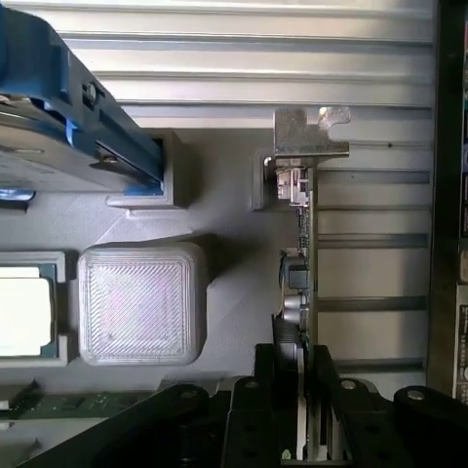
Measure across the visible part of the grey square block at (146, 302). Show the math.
Real size ≈ 2.8 cm
Opposite edges: (79, 302), (206, 302)
Apparent size = 206 − 79 = 127 px
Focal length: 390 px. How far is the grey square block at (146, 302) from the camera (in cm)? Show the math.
Distance = focal length × real size ÷ apparent size = 390 × 2.8 ÷ 127 = 8.6 cm
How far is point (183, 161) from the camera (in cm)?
20.7
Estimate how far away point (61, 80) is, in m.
0.078
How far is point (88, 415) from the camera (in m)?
0.209
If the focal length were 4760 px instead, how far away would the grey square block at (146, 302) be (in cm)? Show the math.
Distance = focal length × real size ÷ apparent size = 4760 × 2.8 ÷ 127 = 104.9 cm
